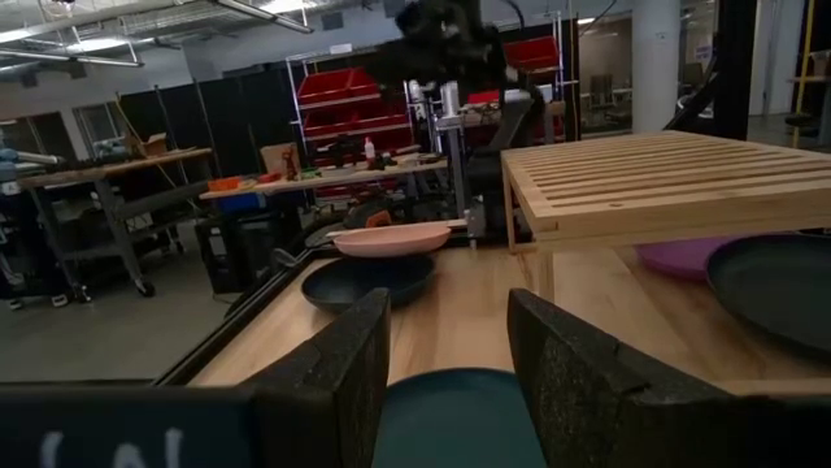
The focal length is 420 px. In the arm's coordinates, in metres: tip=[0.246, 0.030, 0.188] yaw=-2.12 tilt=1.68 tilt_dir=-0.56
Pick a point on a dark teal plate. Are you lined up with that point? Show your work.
Dark teal plate: pixel (457, 424)
Where the gripper would land if lowered straight down: below the image
Gap right in the image ≈ -0.003 m
Gap up in the image ≈ 0.189 m
Image right, in the arm's axes = (cos(yaw), sin(yaw)) = (cos(-2.12), sin(-2.12)) = (-0.522, -0.853)
Image up, in the arm's axes = (-sin(yaw), cos(yaw)) = (0.853, -0.522)
Move = gap right × image right + gap up × image up = -0.003 × (-0.522, -0.853) + 0.189 × (0.853, -0.522) = (0.163, -0.096) m
Goal = tip + move = (0.246, 0.030) + (0.163, -0.096) = (0.409, -0.066) m
Length of the move = √(0.163² + (-0.096)²) = 0.189 m
Lined up (within 0.02 m)? 0.189 ≥ 0.02, so no
